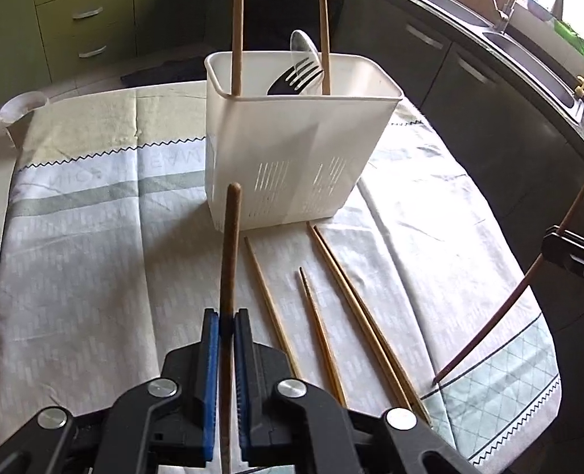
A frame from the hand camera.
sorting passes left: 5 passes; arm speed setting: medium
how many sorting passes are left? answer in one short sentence there are 5 passes left.
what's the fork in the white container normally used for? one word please eating
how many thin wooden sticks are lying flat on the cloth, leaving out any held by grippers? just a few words four sticks
Looking at this photo, what's the depth of point x=448, y=123 (cm)? Digits only. 93.8
Let me check the distance from point x=448, y=123 to point x=253, y=275. (in cm) Digits only. 88.7
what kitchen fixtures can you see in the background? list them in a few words drawers, cupboards and a sink
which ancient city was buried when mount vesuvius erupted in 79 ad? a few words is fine pompeii, in roman italy
Tell me the distance from the viewpoint to the chopstick at x=229, y=295. (in cm) Digits only. 11.8
